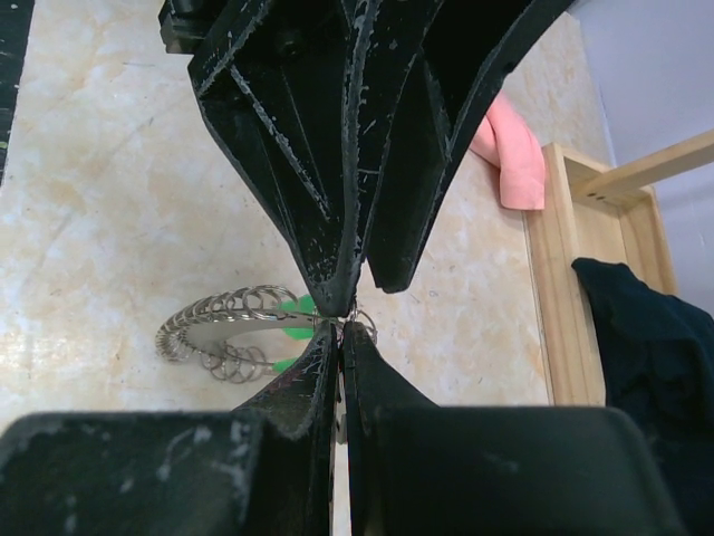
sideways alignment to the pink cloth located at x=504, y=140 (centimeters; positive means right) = +16
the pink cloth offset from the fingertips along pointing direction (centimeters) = 31
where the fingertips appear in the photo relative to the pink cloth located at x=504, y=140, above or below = below
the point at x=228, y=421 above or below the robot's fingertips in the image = below
